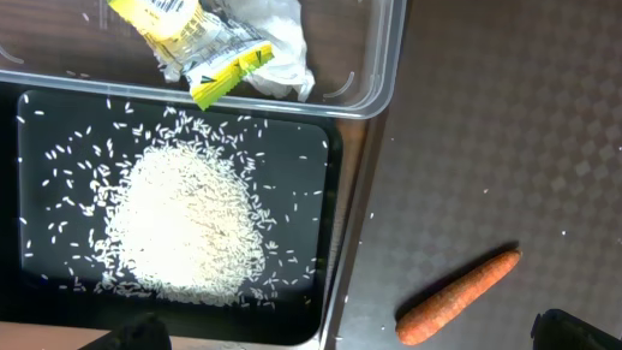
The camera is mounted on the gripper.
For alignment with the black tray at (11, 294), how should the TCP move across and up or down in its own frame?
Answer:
27.9 cm to the left, then 14.3 cm down
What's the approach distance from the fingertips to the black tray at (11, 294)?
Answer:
17.9 cm
